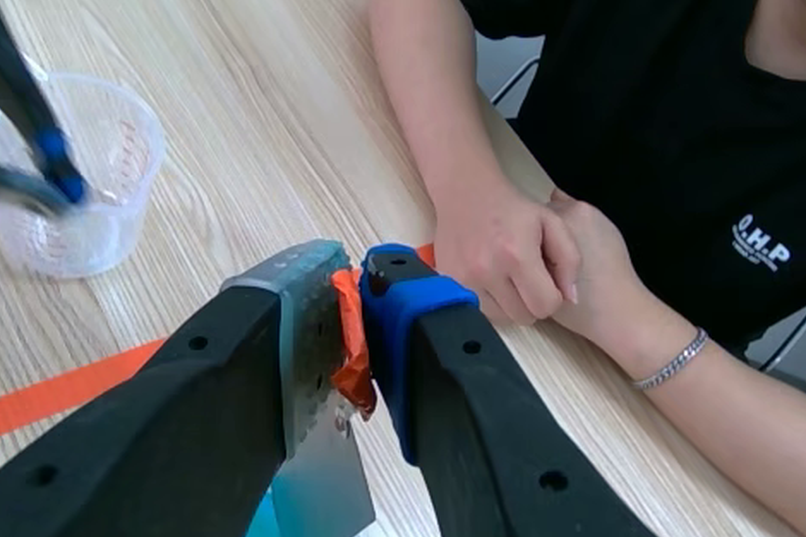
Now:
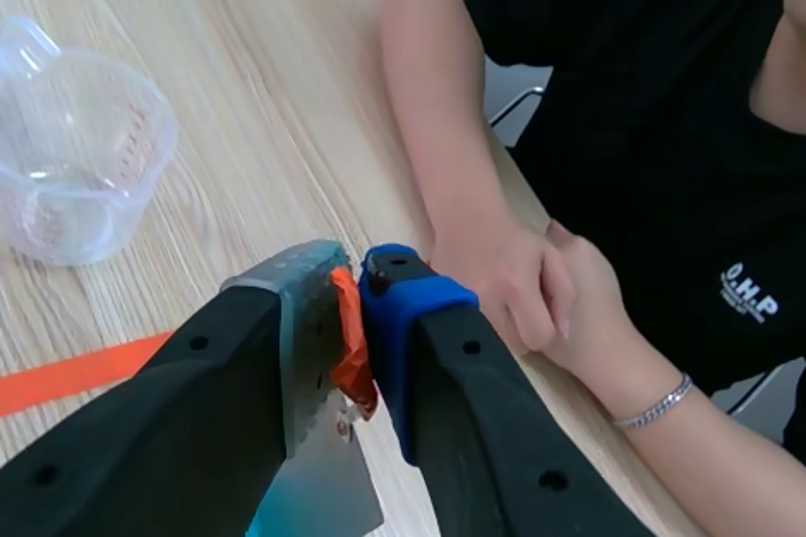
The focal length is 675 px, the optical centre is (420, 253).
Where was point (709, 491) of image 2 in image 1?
[732, 443]
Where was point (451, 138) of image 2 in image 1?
[444, 116]
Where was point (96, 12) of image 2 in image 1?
[88, 32]
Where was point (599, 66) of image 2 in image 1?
[588, 28]
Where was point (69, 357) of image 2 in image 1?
[86, 364]
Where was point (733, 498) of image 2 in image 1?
[757, 448]
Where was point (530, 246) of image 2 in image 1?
[530, 215]
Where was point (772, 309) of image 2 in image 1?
[784, 256]
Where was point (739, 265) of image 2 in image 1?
[750, 215]
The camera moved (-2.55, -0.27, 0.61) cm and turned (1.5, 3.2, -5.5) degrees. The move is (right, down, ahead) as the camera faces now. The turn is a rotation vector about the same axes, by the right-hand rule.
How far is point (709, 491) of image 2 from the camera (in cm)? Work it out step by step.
In image 1: (732, 443)
Lens distortion: small
Corrected for the turn = (732, 443) rotated by (-1.5, -3.2, 5.5) degrees = (670, 484)
Disparity in x = 670 - 709 = -39 px
Pixels from centre = 670 - 420 = 250 px
Depth = (focal length · move right - pixels from centre · move ahead) / disparity = (675 · (-2.55) - 250 · 0.61) / (-39) = (-1721.25 - 152.5) / (-39) = -1873.75 / (-39) = 48.0 cm
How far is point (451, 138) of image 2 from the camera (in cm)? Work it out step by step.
In image 1: (444, 116)
Lens distortion: small
Corrected for the turn = (444, 116) rotated by (-1.5, -3.2, 5.5) degrees = (418, 136)
Disparity in x = 418 - 451 = -33 px
Pixels from centre = 418 - 420 = -2 px
Depth = (focal length · move right - pixels from centre · move ahead) / disparity = (675 · (-2.55) - (-2) · 0.61) / (-33) = (-1721.25 - (-1.22)) / (-33) = -1720.03 / (-33) = 52.1 cm
